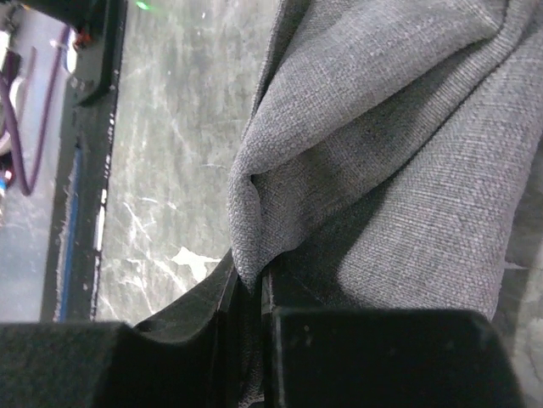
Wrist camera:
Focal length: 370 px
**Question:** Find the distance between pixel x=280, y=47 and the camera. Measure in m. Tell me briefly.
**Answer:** That's 0.120 m.

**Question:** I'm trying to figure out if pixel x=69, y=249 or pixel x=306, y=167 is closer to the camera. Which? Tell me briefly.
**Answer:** Going with pixel x=306, y=167.

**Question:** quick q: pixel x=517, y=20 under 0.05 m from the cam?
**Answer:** no

